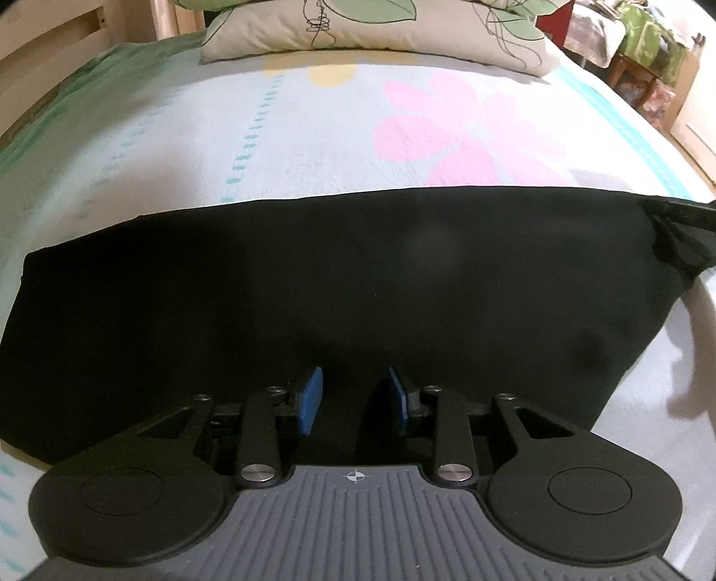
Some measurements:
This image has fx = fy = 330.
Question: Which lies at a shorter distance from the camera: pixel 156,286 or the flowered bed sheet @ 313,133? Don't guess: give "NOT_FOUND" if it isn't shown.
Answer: pixel 156,286

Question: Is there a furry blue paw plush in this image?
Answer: No.

